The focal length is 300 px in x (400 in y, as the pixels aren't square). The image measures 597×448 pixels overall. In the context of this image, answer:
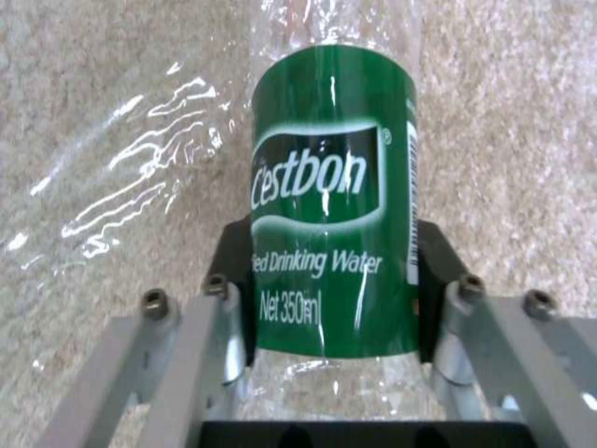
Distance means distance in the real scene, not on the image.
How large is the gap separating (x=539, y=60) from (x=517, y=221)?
0.069 m

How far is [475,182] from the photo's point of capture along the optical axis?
0.159m

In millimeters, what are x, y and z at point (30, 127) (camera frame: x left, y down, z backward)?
(104, -29, -116)

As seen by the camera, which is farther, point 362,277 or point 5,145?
point 5,145

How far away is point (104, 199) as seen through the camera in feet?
0.399

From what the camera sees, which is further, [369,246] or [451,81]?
[451,81]

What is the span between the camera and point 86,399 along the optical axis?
0.061 m

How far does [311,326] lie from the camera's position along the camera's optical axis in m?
0.083

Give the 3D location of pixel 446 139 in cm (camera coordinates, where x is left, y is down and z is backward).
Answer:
(-7.6, -3.4, -15.6)

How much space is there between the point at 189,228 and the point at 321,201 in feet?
0.228

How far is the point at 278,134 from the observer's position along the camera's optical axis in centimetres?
9.0

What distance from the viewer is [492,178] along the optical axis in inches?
6.36

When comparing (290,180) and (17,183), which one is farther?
(17,183)

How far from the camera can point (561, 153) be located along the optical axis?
171 mm

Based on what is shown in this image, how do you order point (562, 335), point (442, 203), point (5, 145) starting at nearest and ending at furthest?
point (562, 335), point (5, 145), point (442, 203)

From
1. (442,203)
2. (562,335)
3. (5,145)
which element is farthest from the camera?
(442,203)

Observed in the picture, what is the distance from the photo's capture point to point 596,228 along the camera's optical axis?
177 mm

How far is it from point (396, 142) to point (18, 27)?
0.144 metres

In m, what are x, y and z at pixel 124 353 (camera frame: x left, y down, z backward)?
(0.041, 0.022, -0.071)

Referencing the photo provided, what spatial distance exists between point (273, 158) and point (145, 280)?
0.238 ft

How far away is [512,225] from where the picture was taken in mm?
165

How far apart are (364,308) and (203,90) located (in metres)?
0.097
